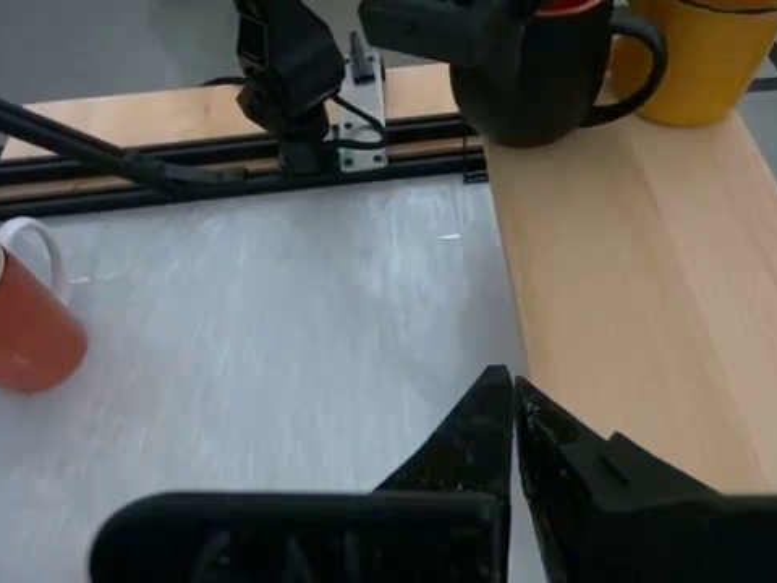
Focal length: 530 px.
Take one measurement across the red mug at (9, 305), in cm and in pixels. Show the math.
Physical size: about 13.4 cm
Endpoints: (9, 221), (9, 389)
Size in the image = 389 - 221 = 168 px
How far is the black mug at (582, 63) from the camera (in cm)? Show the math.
Physical size: about 13.5 cm
Endpoints: (458, 107), (663, 35)
Size in the image = sqrt((663 - 458)^2 + (107 - 35)^2) = 217 px
Depth = focal length * physical size / size in the image = 530 * 13.5 / 217 = 33.0 cm
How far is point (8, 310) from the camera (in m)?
0.37
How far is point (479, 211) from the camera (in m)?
0.54
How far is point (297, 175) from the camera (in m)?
0.55
